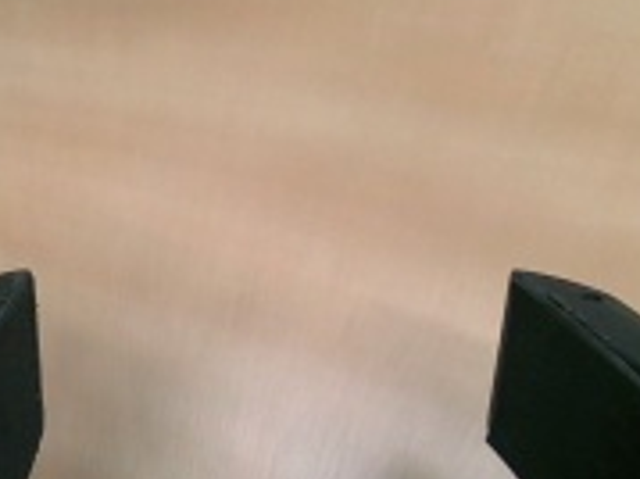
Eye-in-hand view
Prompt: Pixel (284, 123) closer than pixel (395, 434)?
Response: nope

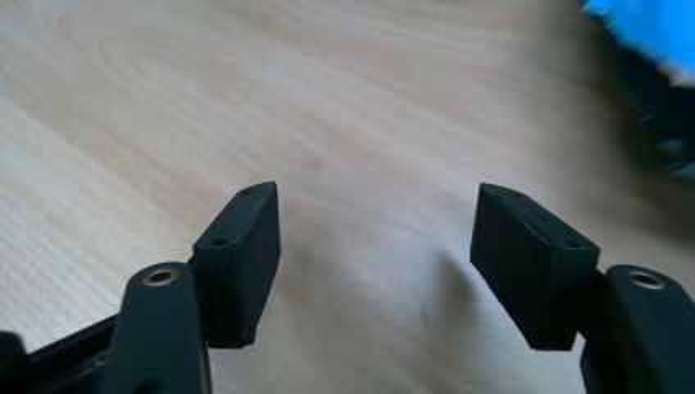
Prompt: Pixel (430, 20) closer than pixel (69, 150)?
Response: nope

